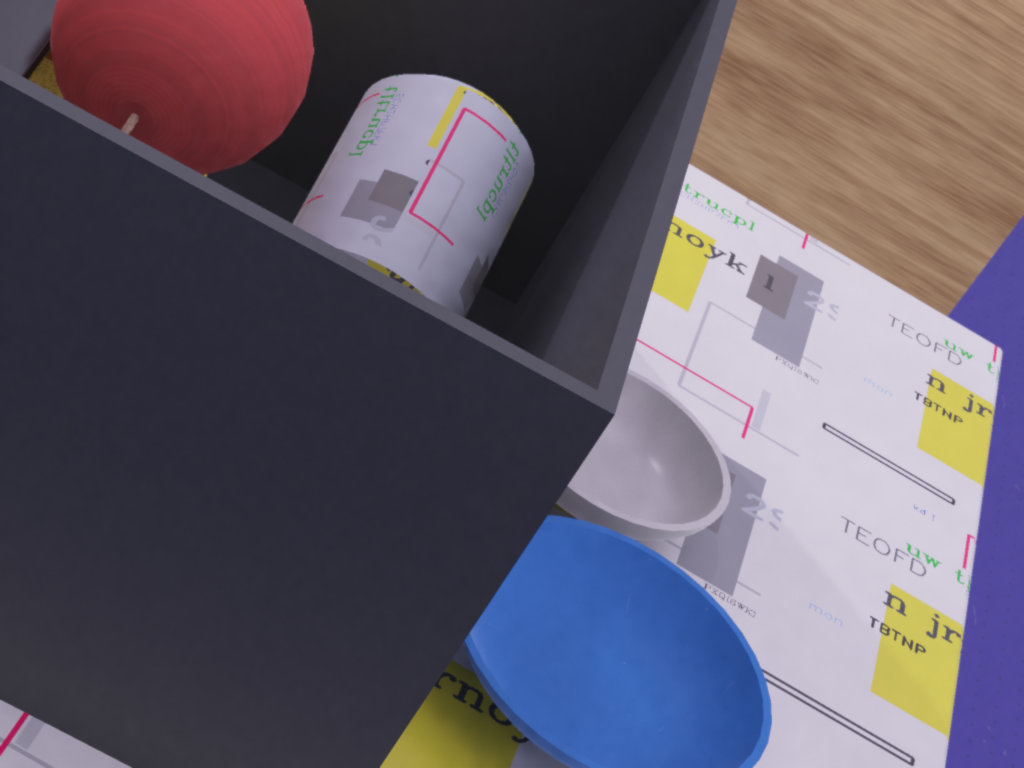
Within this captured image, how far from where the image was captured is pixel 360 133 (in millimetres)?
714

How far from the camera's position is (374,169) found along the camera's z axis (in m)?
0.699

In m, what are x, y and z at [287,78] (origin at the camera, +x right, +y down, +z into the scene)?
(-0.063, -0.086, 0.646)

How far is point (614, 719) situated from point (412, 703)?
14.2 cm

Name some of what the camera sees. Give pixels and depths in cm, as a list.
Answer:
- bowl (618, 657): 72.6 cm

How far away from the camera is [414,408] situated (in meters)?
0.527

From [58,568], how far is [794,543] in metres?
0.333

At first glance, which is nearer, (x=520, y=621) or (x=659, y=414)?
(x=520, y=621)

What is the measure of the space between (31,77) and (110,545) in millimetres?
182

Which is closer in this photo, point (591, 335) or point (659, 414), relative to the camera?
point (591, 335)

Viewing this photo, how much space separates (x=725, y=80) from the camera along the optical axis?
1187 mm

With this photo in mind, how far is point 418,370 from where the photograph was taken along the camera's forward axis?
1.709 feet

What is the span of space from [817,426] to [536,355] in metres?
0.236

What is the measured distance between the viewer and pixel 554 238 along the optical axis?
83.5cm

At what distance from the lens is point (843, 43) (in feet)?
3.811

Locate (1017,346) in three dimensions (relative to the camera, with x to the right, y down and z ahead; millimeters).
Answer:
(561, -42, 2536)

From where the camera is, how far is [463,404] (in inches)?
20.61

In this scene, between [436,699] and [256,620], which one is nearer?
[256,620]
